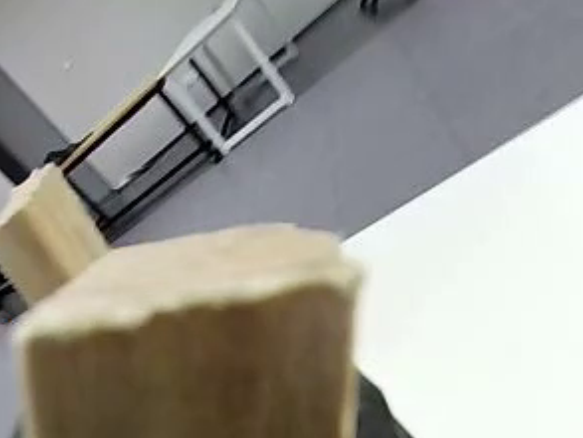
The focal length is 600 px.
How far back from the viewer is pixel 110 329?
0.048 meters

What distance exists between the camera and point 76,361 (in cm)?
4.8

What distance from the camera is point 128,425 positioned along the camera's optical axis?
0.050m

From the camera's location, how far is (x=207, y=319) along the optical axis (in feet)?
0.163

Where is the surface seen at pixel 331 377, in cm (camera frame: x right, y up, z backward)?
(0.4, -1.4, -5.3)

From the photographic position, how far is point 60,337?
48 millimetres

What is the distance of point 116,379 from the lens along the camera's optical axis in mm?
49

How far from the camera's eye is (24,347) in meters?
0.048

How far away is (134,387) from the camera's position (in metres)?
0.049

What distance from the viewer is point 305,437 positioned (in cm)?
5.2

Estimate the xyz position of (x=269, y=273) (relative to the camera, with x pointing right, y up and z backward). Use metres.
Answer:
(-0.002, -0.005, -0.053)
